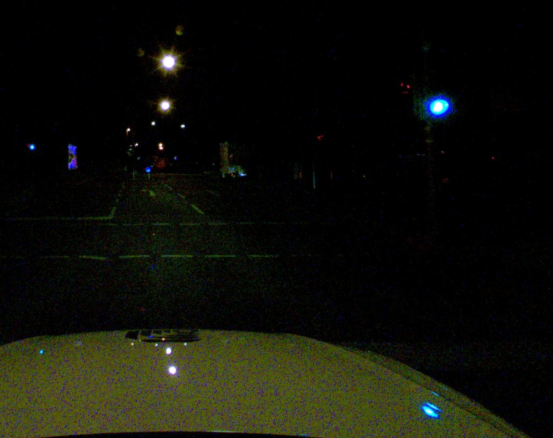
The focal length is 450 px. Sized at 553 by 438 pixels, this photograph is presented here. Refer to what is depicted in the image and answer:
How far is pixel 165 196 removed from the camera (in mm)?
20266

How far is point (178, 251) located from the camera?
7785 mm

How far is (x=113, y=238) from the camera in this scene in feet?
28.9

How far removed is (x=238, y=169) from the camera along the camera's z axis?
104 feet

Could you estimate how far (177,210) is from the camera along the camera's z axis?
14.5m

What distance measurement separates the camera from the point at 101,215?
12470mm

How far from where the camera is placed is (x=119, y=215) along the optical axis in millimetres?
12579

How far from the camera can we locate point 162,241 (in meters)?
8.60

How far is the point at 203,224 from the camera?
36.8ft

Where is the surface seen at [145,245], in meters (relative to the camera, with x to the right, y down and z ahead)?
(-2.41, 0.52, 8.12)
